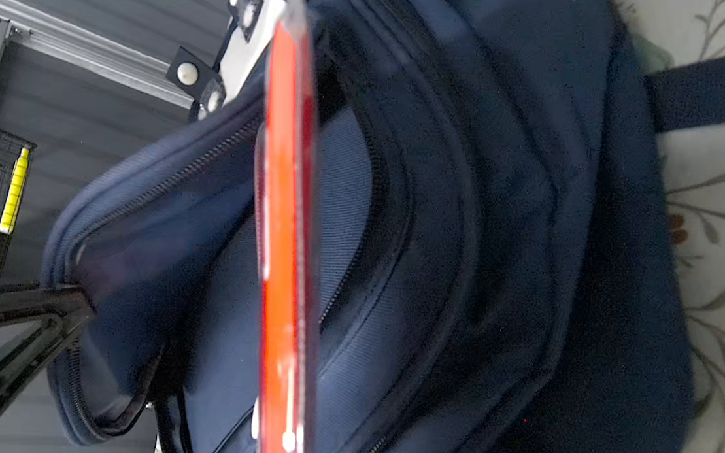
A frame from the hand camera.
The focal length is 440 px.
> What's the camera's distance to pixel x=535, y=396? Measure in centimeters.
approx. 17cm
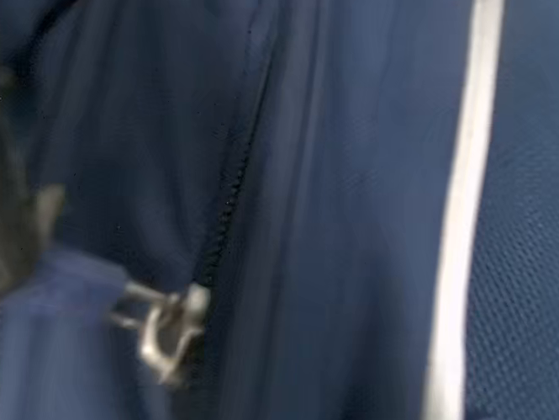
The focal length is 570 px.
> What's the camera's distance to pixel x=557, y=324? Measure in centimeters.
approx. 12cm
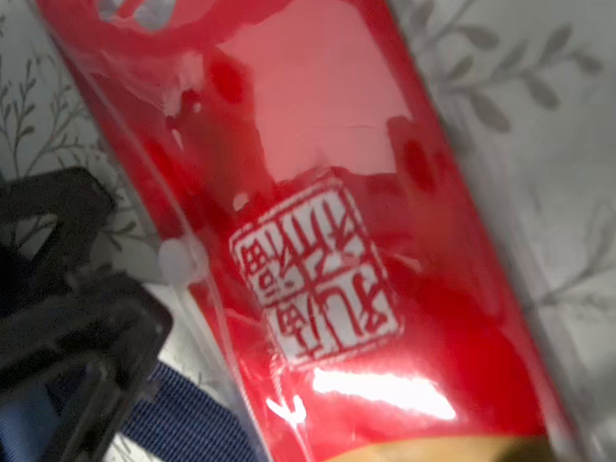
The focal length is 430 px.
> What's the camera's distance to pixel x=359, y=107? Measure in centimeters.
approx. 9cm
